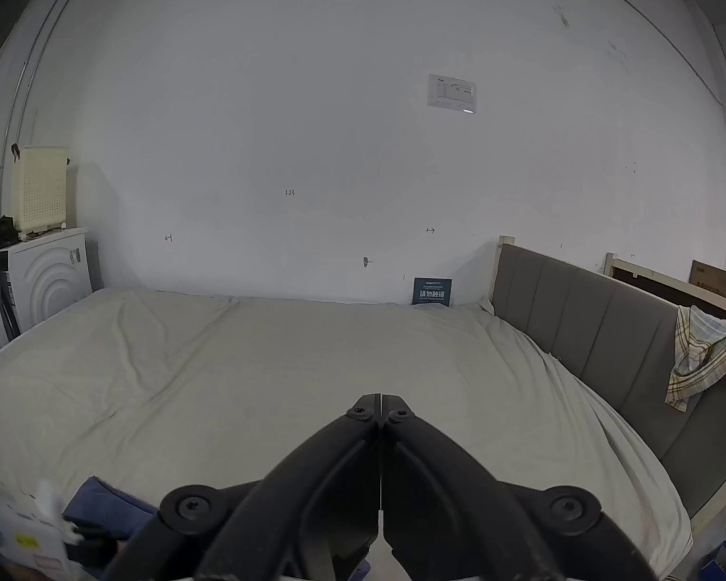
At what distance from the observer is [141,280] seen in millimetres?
1166

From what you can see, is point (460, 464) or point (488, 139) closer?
point (460, 464)

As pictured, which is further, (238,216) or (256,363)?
(238,216)

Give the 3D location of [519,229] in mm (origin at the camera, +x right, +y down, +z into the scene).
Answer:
(744, -292, 1131)

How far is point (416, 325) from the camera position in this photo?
0.946 m

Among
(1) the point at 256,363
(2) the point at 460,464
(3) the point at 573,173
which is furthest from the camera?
(3) the point at 573,173

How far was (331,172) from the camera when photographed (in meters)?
1.054

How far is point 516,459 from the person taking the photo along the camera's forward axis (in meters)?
0.380

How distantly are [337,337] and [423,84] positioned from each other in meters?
1.099

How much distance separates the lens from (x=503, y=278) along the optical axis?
1.024m

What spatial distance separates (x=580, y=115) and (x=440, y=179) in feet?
3.166

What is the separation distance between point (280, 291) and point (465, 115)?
1.155 m

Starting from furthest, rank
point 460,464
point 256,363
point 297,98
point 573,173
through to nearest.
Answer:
point 573,173 > point 297,98 > point 256,363 > point 460,464

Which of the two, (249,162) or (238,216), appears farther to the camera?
(238,216)

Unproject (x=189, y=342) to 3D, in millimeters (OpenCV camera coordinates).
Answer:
(-530, 161, 714)

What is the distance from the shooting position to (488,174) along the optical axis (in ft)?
3.470

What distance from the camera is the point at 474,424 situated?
480mm

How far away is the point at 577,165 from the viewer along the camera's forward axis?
102.4cm

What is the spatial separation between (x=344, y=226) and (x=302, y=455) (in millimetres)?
1101

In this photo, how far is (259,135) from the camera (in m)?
0.994

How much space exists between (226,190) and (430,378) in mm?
1102

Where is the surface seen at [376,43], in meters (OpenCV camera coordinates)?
(0.037, -1.088, 0.867)

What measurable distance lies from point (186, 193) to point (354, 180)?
79.7 centimetres
